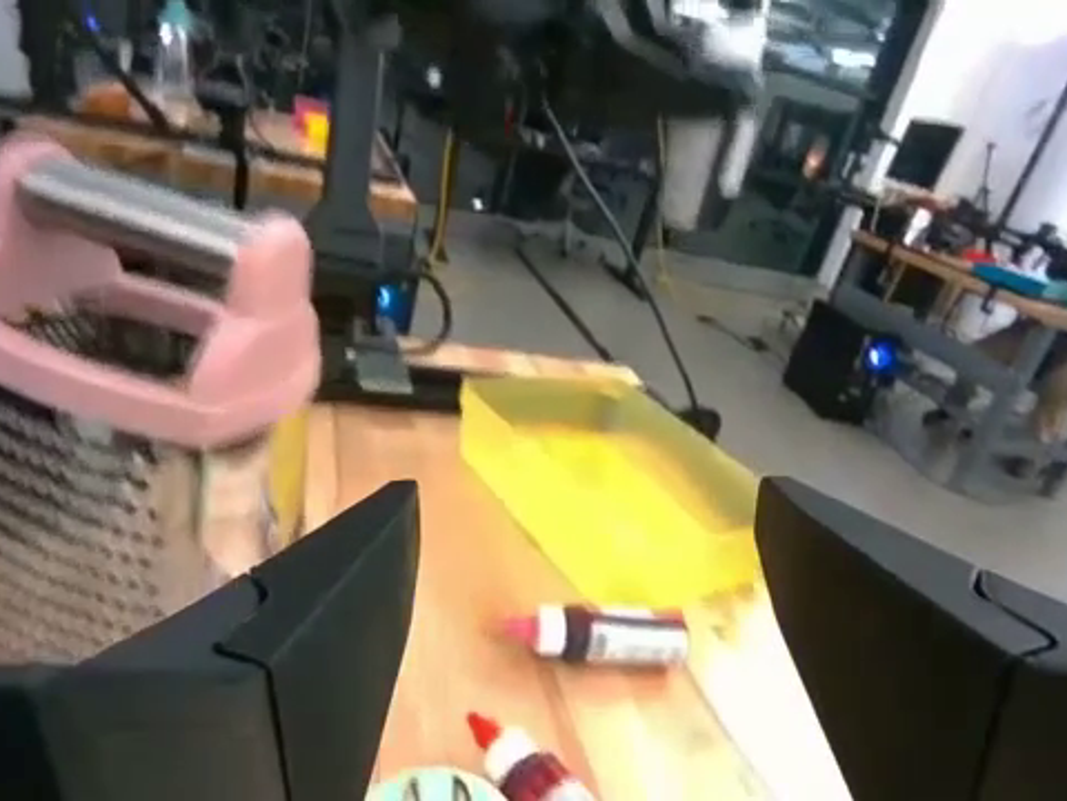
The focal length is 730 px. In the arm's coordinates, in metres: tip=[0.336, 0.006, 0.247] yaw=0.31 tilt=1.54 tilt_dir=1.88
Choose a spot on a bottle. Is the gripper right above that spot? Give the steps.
Bottle: at (587, 635)
Where the gripper would land: below the image
Gap right in the image ≈ 0.068 m
Gap up in the image ≈ 0.259 m
Image right, in the arm's axes = (cos(yaw), sin(yaw)) = (cos(0.31), sin(0.31)) = (0.952, 0.305)
Image up, in the arm's axes = (-sin(yaw), cos(yaw)) = (-0.305, 0.952)
Move = gap right × image right + gap up × image up = 0.068 × (0.952, 0.305) + 0.259 × (-0.305, 0.952) = (-0.014, 0.267) m
Goal = tip + move = (0.336, 0.006) + (-0.014, 0.267) = (0.322, 0.273) m
Length of the move = √((-0.014)² + 0.267²) = 0.267 m
Lined up (within 0.02 m)? 0.267 ≥ 0.02, so no
